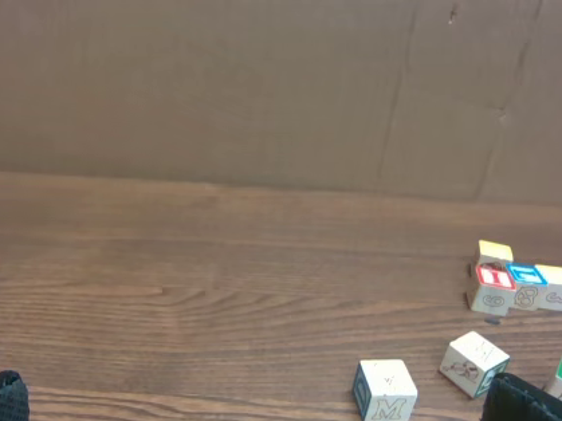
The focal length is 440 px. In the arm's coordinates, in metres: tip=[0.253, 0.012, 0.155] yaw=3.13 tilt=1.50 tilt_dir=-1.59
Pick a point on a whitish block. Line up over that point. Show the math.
Whitish block: pixel (384, 386)
Spot straight below the gripper: below the picture
Offset right in the picture ≈ 0.097 m
Offset up in the picture ≈ 0.127 m
Picture right, in the arm's axes = (cos(yaw), sin(yaw)) = (cos(3.13), sin(3.13)) = (-1.000, 0.012)
Picture up, in the arm's axes = (-sin(yaw), cos(yaw)) = (-0.012, -1.000)
Move = offset right × picture right + offset up × picture up = 0.097 × (-1.000, 0.012) + 0.127 × (-0.012, -1.000) = (-0.099, -0.126) m
Goal = tip + move = (0.253, 0.012) + (-0.099, -0.126) = (0.154, -0.114) m
Distance to move = √((-0.099)² + (-0.126)²) = 0.160 m
Lined up before moving (within 0.02 m)? 0.160 ≥ 0.02, so no
